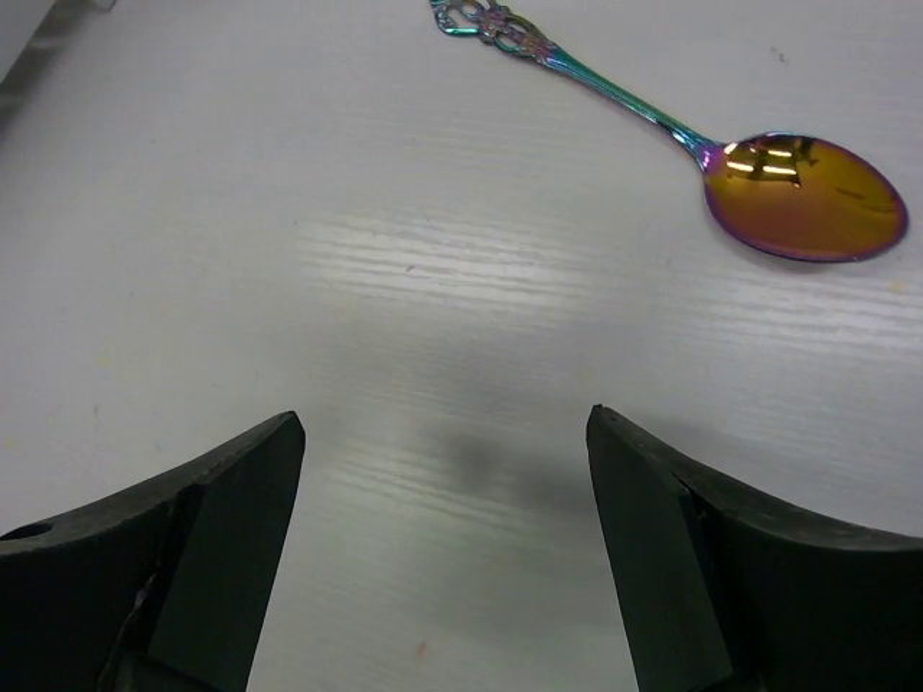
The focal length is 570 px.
Q1. What lateral correction lines the TCP up with the iridescent spoon? (Unit: centimetres)
A1. 9.6 cm right, more or less.

Q2. find the forward offset of the iridescent spoon from the fingertips along the approach axis
(Unit: centimetres)
A2. I'd say 5.1 cm.

